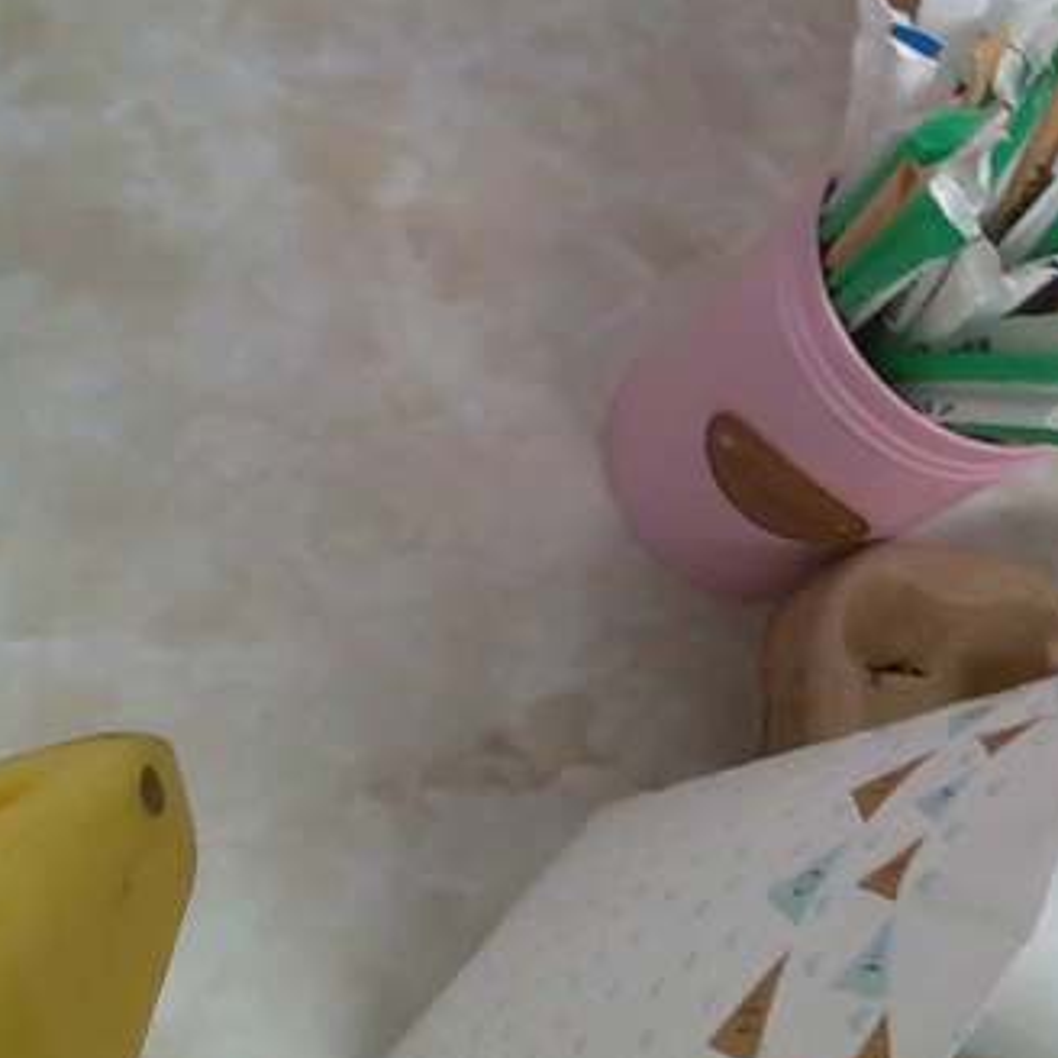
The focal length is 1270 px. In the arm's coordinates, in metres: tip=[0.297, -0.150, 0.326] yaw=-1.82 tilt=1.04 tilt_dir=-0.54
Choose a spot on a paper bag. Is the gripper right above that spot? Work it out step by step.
Paper bag: pixel (795, 927)
Going straight down, the gripper lands at: (217, 985)
Gap right in the picture ~ 0.055 m
Gap up in the picture ~ 0.000 m
Picture right, in the arm's axes = (cos(yaw), sin(yaw)) = (cos(-1.82), sin(-1.82)) = (-0.247, -0.969)
Picture up, in the arm's axes = (-sin(yaw), cos(yaw)) = (0.969, -0.247)
Move = gap right * picture right + gap up * picture up = 0.055 * (-0.247, -0.969) + 0.000 * (0.969, -0.247) = (-0.014, -0.053) m
Target = tip + move = (0.297, -0.150) + (-0.014, -0.053) = (0.283, -0.203) m
Distance to move = sqrt((-0.014)**2 + (-0.053)**2) = 0.055 m
Lined up (within 0.02 m)? 0.055 >= 0.02, so no
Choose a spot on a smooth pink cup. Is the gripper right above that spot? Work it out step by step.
Smooth pink cup: pixel (766, 453)
Going straight down, the gripper lands at: (217, 985)
Gap right in the picture ~ 0.114 m
Gap up in the picture ~ 0.138 m
Picture right, in the arm's axes = (cos(yaw), sin(yaw)) = (cos(-1.82), sin(-1.82)) = (-0.247, -0.969)
Picture up, in the arm's axes = (-sin(yaw), cos(yaw)) = (0.969, -0.247)
Move = gap right * picture right + gap up * picture up = 0.114 * (-0.247, -0.969) + 0.138 * (0.969, -0.247) = (0.106, -0.145) m
Target = tip + move = (0.297, -0.150) + (0.106, -0.145) = (0.403, -0.295) m
Distance to move = sqrt(0.106**2 + (-0.145)**2) = 0.180 m
Lined up (within 0.02 m)? 0.180 >= 0.02, so no
